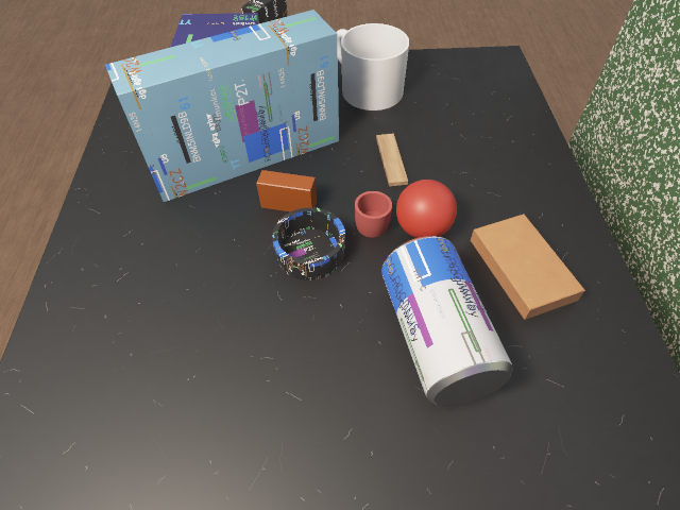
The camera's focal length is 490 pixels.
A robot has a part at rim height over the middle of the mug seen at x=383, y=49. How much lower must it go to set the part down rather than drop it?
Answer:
About 6.1cm.
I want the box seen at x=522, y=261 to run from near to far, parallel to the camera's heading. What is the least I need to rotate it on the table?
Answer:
About 19 deg.
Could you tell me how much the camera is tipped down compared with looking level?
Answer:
About 53 deg.
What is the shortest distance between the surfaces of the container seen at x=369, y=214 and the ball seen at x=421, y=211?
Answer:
About 0.4cm.
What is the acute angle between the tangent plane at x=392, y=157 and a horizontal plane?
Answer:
About 0 deg.
